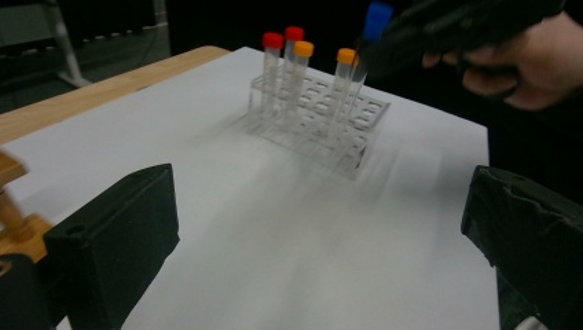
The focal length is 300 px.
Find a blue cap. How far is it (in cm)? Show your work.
Position in the image: (380, 14)
Edges: (366, 19), (387, 26)
Apparent span = sqrt((387 - 366)^2 + (26 - 19)^2) = 22 px
Actual span: about 1.5 cm
Distance = focal length * actual span / apparent span = 300 * 1.5 / 22 = 20.5 cm
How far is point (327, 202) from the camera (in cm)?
31.8
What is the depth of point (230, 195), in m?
0.305
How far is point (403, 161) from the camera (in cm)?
40.1
